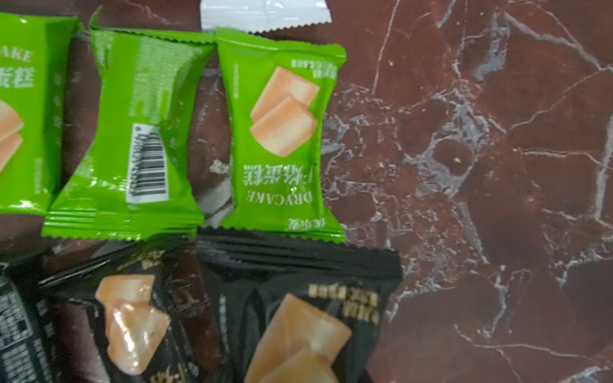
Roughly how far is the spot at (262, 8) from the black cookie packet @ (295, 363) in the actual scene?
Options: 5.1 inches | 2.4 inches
5.1 inches
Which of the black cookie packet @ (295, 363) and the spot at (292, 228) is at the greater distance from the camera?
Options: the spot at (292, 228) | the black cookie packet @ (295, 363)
the spot at (292, 228)
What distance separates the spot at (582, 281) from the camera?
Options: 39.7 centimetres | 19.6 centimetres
19.6 centimetres
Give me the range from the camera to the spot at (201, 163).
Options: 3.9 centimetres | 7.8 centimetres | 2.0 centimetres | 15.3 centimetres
15.3 centimetres
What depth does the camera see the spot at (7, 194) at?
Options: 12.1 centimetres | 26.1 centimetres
12.1 centimetres
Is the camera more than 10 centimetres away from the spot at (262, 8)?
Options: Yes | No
Yes
